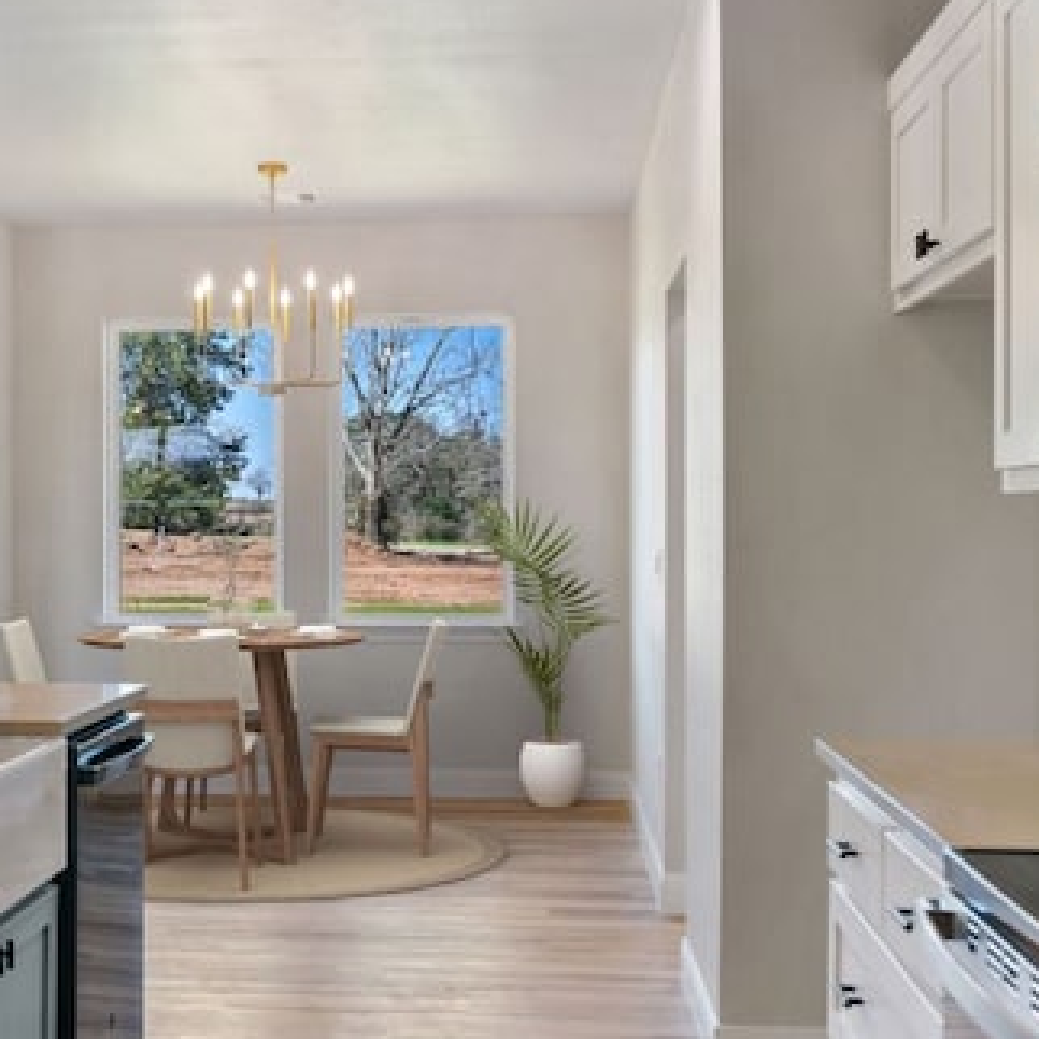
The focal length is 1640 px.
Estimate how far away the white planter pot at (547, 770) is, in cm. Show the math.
Opposite edges: (551, 740), (551, 809)
Physical span ≈ 29.6 cm
Span in the image = 809 - 740 = 69 px
Distance = focal length × physical span / span in the image = 1640 × 29.6 / 69 = 703.5 cm
